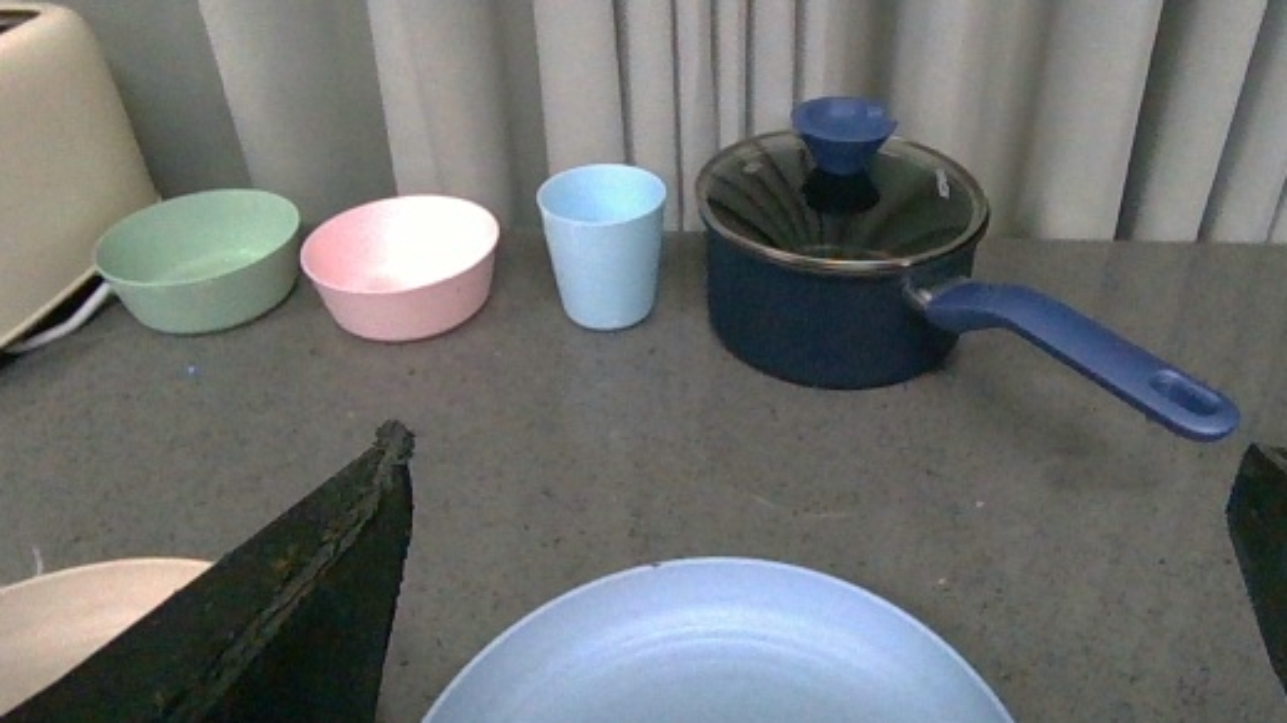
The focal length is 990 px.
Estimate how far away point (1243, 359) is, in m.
0.585
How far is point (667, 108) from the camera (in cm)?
65.3
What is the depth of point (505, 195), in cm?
71.1
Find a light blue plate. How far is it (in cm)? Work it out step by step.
Pixel: (719, 699)
Opposite edges: (441, 695), (997, 695)
Size in pixels = 997 - 441 = 556 px
True size ≈ 20.2 cm
Distance = focal length · true size / size in pixels = 990 · 20.2 / 556 = 36.0 cm
